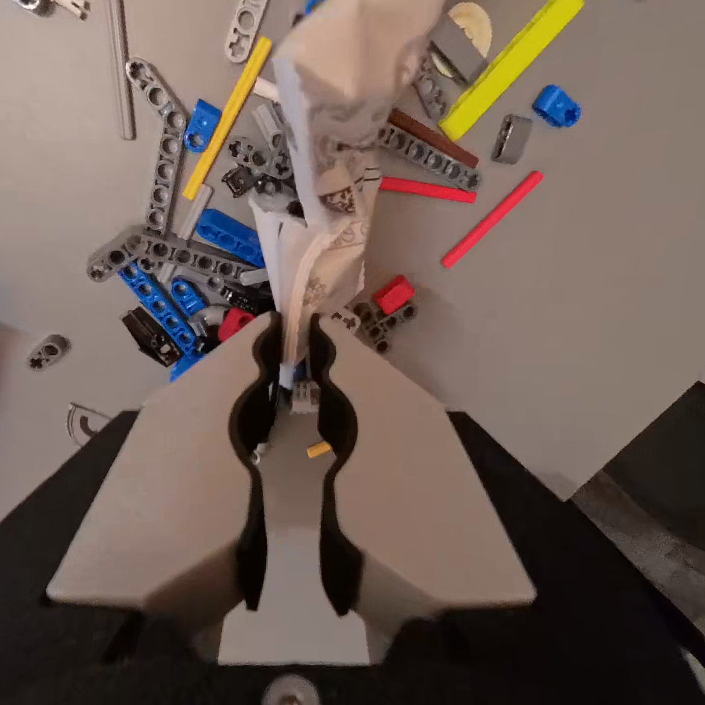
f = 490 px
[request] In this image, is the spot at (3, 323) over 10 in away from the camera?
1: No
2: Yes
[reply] 1: No
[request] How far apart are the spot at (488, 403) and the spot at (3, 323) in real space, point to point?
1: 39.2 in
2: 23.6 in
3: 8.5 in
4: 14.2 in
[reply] 3: 8.5 in
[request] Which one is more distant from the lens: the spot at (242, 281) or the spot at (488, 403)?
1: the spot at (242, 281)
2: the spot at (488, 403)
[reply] 2: the spot at (488, 403)
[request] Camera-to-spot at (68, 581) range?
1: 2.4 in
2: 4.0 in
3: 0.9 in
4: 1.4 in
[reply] 1: 2.4 in
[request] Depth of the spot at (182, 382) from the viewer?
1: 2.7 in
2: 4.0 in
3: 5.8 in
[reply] 2: 4.0 in
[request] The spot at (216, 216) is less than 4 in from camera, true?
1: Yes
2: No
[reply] 2: No
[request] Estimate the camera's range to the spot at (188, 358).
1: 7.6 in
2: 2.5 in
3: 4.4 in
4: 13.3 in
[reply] 1: 7.6 in
